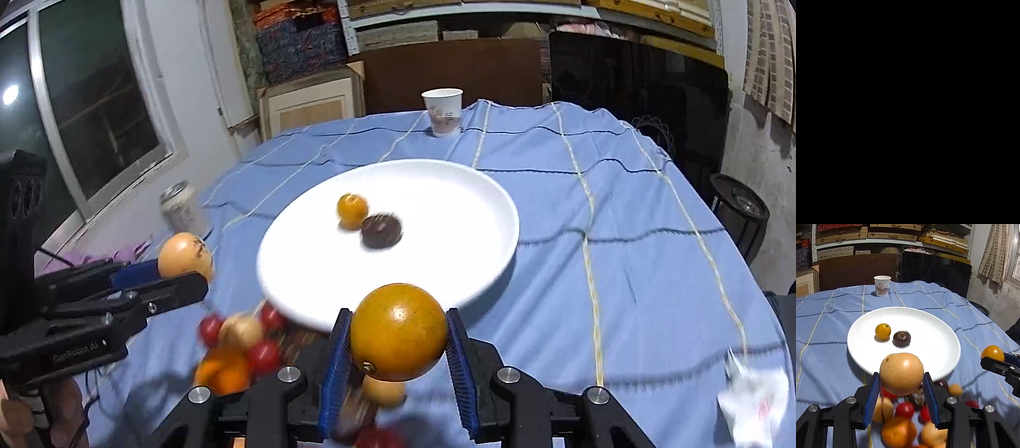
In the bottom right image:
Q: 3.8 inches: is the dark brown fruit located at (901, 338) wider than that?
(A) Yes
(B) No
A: (B)
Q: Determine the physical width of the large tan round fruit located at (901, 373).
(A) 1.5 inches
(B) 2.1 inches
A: (A)
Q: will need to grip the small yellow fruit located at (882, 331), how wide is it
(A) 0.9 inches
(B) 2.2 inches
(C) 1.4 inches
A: (C)
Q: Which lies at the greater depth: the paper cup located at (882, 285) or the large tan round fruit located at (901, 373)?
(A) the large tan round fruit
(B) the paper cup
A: (B)
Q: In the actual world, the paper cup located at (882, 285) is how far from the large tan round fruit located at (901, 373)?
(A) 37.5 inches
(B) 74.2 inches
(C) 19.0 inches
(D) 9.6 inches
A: (C)
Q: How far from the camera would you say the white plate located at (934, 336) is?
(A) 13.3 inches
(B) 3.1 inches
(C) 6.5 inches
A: (A)
